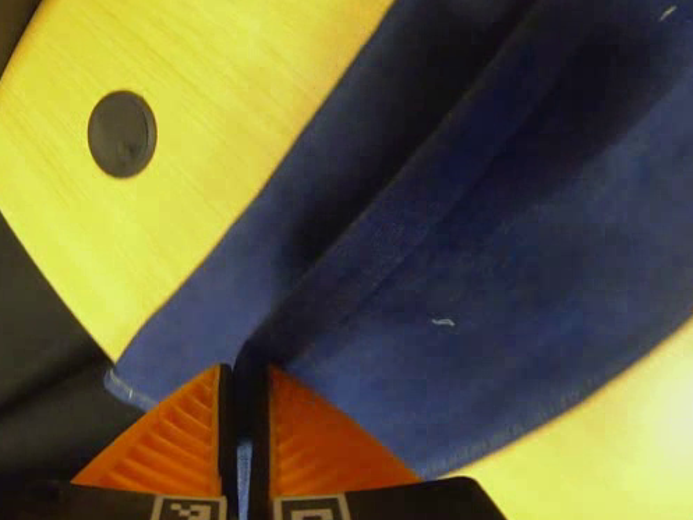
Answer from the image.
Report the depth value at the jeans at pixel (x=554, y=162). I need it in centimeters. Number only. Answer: 15.8
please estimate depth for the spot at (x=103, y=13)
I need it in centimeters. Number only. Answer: 18.4
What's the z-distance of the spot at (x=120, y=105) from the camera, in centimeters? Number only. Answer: 19.5
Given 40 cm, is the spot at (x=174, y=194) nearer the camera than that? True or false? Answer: True
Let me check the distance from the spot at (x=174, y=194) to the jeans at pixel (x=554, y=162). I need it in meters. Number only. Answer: 0.171
